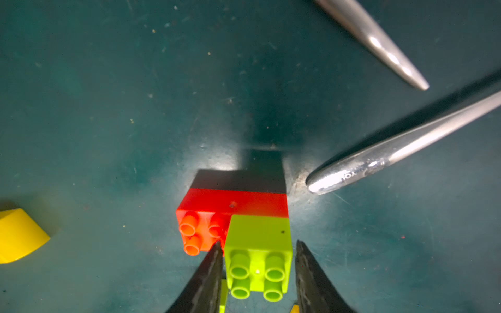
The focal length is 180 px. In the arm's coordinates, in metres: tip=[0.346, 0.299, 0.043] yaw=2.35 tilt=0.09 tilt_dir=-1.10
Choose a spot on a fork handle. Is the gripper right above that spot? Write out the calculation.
Fork handle: at (352, 176)
Where the gripper would land: (255, 253)
Offset right in the picture ≈ 0.053 m
Offset up in the picture ≈ 0.034 m
Picture right, in the arm's axes = (cos(yaw), sin(yaw)) = (cos(2.35), sin(2.35)) = (-0.703, 0.711)
Picture up, in the arm's axes = (-sin(yaw), cos(yaw)) = (-0.711, -0.703)
Move = offset right × picture right + offset up × picture up = 0.053 × (-0.703, 0.711) + 0.034 × (-0.711, -0.703) = (-0.061, 0.014) m
New position = tip + move = (0.346, 0.299) + (-0.061, 0.014) = (0.285, 0.313) m
Distance to move = √((-0.061)² + 0.014²) = 0.063 m
Lined up (within 0.02 m)? 0.063 ≥ 0.02, so no
